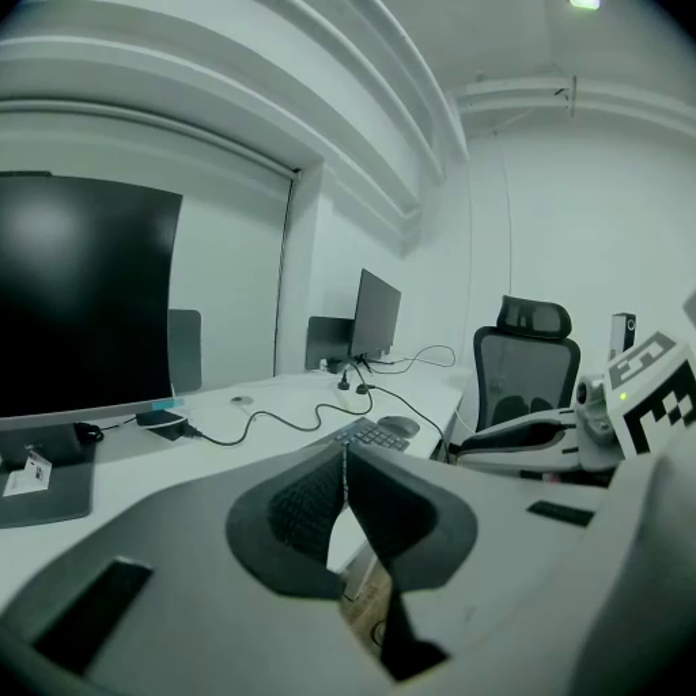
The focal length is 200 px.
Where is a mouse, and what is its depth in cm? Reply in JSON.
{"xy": [400, 426], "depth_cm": 46.3}
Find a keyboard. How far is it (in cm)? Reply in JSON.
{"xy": [360, 431], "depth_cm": 42.9}
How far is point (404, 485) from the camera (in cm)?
6.6
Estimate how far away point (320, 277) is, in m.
0.92
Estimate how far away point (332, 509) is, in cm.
8.7
